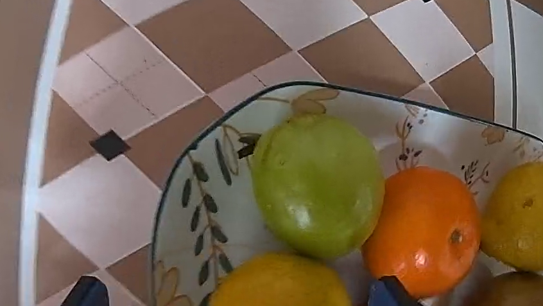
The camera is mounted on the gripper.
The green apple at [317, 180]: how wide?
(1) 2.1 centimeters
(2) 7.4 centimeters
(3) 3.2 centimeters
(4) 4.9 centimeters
(4) 4.9 centimeters
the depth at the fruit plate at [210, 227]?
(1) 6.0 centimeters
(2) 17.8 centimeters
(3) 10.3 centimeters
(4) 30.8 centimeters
(2) 17.8 centimeters
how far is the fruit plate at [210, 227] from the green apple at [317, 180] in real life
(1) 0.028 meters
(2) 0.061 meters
(2) 0.061 meters
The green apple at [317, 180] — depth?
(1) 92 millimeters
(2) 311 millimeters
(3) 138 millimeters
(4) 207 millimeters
(3) 138 millimeters
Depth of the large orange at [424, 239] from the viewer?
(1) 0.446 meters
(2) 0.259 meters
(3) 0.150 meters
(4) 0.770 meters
(3) 0.150 meters
